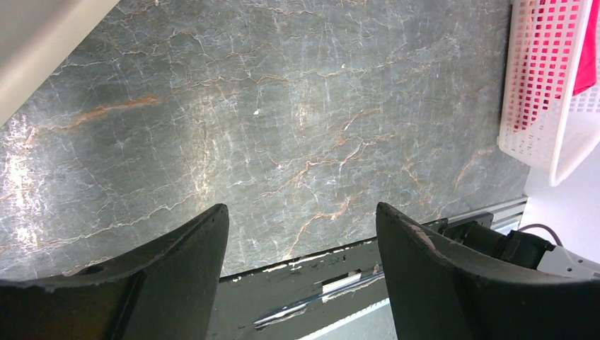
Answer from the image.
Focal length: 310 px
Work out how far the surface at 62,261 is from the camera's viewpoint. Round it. 21 cm
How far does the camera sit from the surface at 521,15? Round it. 45 cm
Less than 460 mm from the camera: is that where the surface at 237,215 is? yes
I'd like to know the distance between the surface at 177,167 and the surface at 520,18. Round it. 52 cm
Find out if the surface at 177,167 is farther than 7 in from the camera yes
